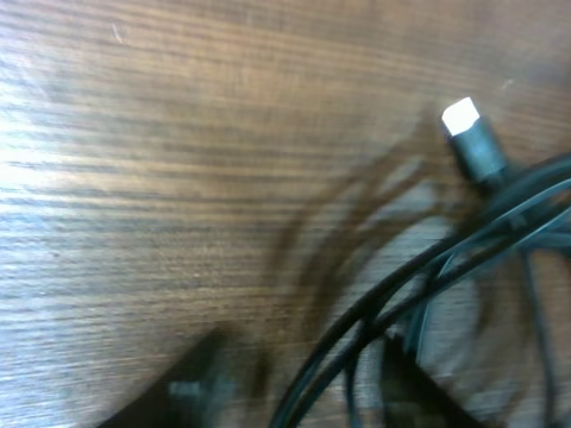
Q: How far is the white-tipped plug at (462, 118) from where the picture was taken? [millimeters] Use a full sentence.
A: The white-tipped plug at (462, 118) appears at a camera distance of 118 mm.
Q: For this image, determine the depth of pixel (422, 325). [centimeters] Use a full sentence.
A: The distance from the camera to pixel (422, 325) is 12.0 cm.
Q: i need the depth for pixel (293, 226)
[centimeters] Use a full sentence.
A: Seen from the camera, pixel (293, 226) lies at a depth of 10.7 cm.
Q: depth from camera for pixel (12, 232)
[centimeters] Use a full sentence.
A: Looking through the camera, pixel (12, 232) is about 8.9 cm away.
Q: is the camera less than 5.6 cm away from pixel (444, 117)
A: no
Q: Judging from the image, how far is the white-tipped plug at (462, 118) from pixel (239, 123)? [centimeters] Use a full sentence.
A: A straight line from the white-tipped plug at (462, 118) to pixel (239, 123) would be 7.0 cm long.
